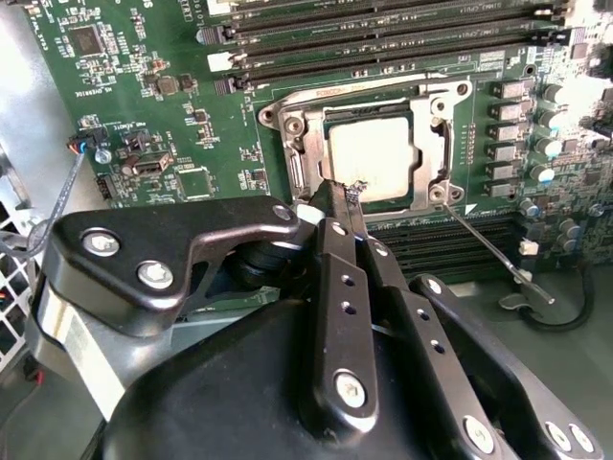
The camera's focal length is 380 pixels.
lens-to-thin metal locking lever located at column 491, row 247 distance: 217 mm
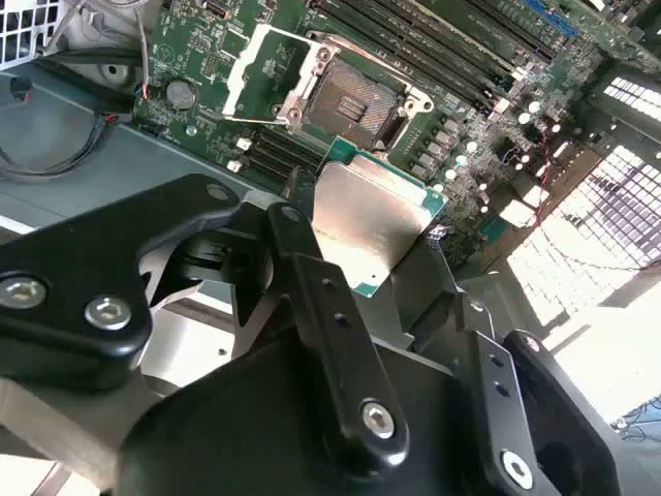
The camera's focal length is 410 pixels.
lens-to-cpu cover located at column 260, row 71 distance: 287 mm
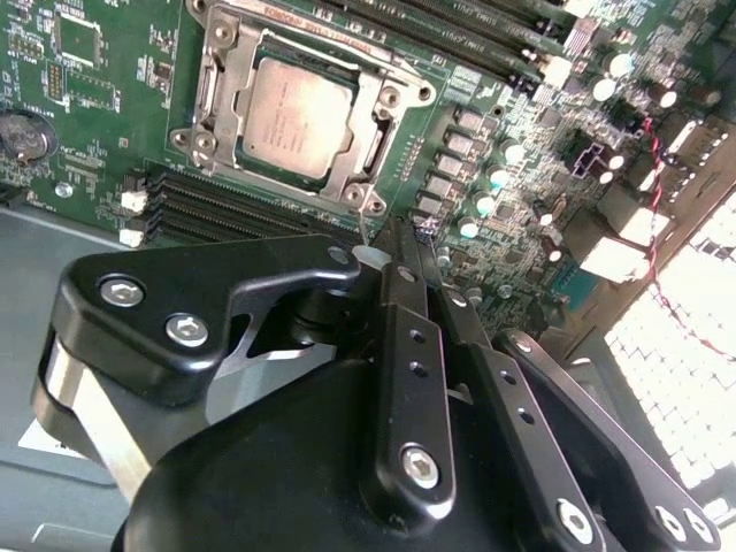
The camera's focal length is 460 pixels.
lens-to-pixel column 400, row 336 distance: 90 mm
